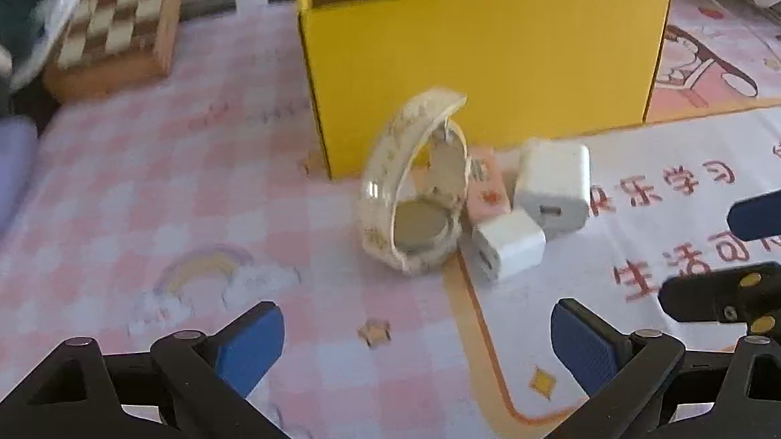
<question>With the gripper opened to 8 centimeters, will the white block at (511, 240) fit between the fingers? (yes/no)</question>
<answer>Yes.</answer>
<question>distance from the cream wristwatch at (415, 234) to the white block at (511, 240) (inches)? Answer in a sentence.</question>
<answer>The segment joining the cream wristwatch at (415, 234) and the white block at (511, 240) has a length of 2.0 inches.</answer>
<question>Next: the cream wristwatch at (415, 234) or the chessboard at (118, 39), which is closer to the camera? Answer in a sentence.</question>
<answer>Weighing the cream wristwatch at (415, 234) against the chessboard at (118, 39) for camera distance, the nearer is the cream wristwatch.</answer>
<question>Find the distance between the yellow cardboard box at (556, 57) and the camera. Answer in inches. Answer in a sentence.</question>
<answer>Relative to the camera, the yellow cardboard box at (556, 57) sits at a depth of 11.8 inches.</answer>
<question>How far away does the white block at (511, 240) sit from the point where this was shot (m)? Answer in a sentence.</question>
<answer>The depth of the white block at (511, 240) is 0.248 meters.</answer>
